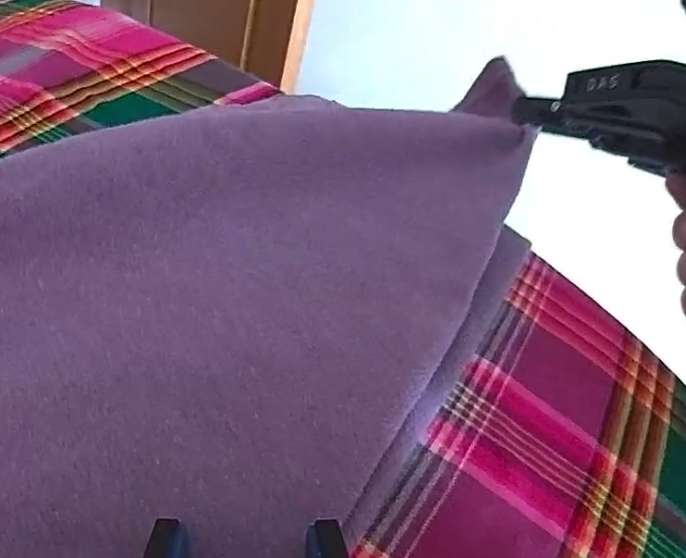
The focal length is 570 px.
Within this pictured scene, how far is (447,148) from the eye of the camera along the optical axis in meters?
0.247

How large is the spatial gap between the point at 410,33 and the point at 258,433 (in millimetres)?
1285

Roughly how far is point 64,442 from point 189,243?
0.241ft

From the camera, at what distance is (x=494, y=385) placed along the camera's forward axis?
182mm

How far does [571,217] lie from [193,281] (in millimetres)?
1198

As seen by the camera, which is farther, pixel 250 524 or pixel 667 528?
pixel 667 528

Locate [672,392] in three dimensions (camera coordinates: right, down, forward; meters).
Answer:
(0.142, 0.040, 0.211)

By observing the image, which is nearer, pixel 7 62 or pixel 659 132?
pixel 659 132

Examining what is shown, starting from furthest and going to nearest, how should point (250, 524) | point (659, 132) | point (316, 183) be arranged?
point (659, 132), point (316, 183), point (250, 524)

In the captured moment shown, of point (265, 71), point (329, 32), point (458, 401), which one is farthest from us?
point (329, 32)

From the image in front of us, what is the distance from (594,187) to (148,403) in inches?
47.06

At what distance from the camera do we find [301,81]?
1.556m

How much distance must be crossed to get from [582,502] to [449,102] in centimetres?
121.9

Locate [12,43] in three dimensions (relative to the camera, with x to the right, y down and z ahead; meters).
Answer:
(-0.193, -0.156, 0.290)

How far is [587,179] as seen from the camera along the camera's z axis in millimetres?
1141

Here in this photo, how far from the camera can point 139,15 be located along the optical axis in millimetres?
1519

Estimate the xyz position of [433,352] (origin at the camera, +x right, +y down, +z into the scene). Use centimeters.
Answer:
(2.8, 2.2, 17.5)

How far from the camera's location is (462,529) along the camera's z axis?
14.1 cm

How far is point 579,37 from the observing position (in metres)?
1.007

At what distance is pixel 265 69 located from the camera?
1.170m

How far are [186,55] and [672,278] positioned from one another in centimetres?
118.2

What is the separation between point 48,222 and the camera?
0.153 m
